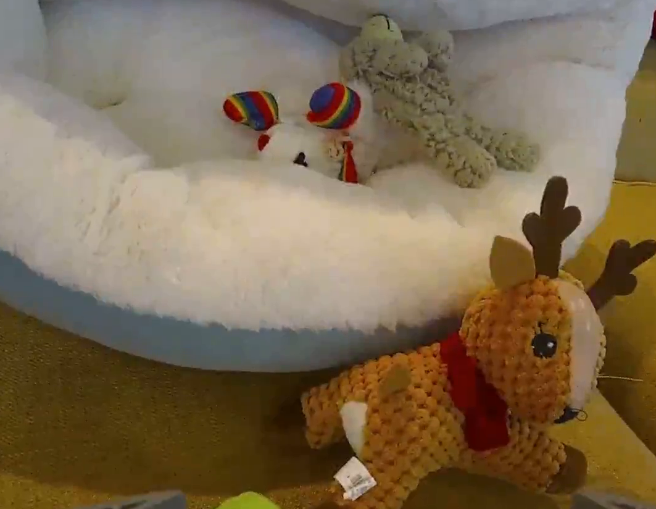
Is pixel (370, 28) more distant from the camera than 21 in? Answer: no
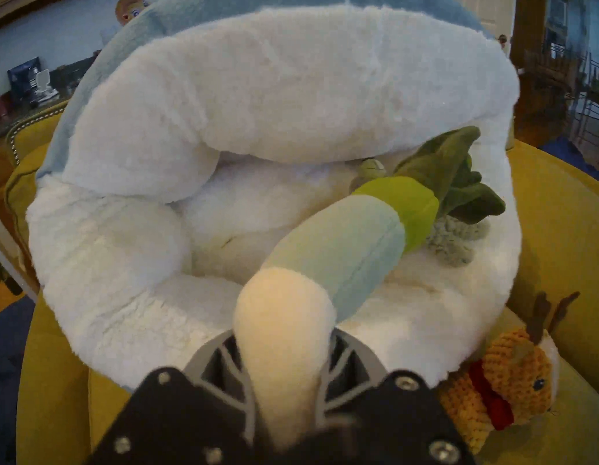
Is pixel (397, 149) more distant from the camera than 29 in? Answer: no
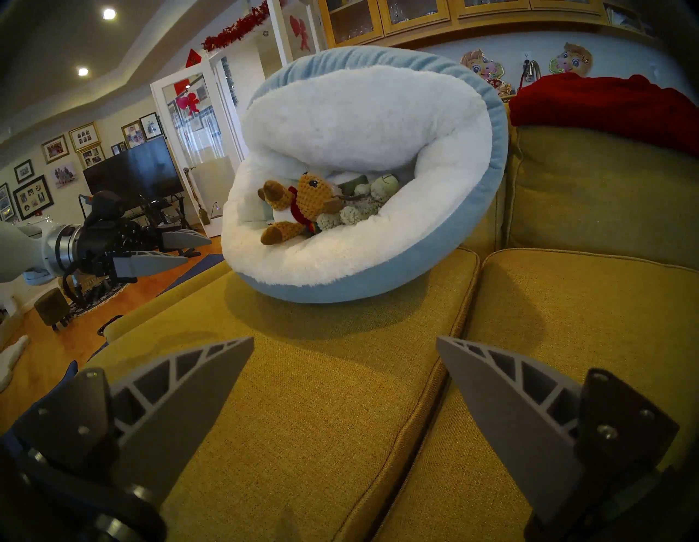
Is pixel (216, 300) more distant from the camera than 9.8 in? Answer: yes
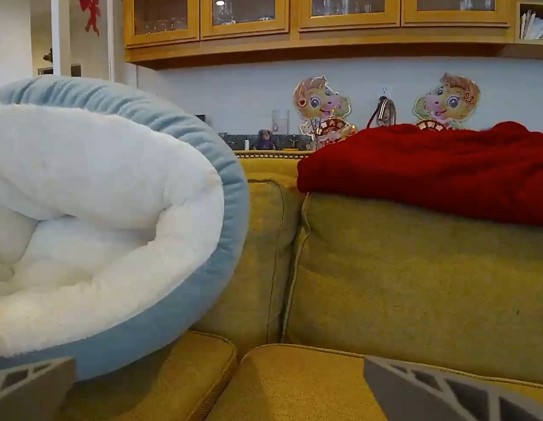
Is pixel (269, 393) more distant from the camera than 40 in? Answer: no
